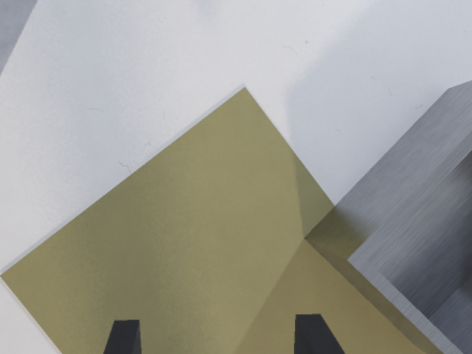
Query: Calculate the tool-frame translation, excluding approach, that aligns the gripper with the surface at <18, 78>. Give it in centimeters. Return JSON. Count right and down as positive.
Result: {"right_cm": -14.0, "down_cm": -11.1}
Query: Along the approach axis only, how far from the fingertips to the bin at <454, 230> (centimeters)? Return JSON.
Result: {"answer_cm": 13.4}
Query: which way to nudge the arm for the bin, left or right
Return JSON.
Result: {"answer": "right"}
